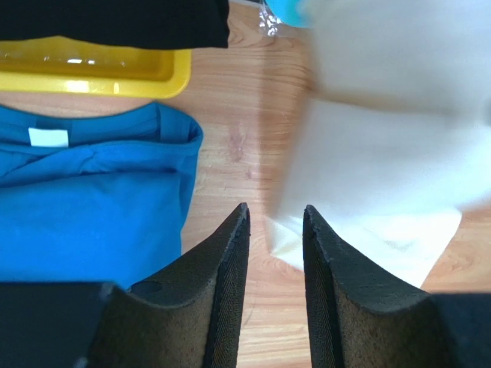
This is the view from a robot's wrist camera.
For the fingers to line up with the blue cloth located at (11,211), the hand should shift 0.190 m left.
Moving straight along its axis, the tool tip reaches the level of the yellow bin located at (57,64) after 0.145 m.
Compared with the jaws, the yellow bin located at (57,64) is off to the left.
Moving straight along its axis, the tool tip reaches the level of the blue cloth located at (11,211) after 0.068 m.
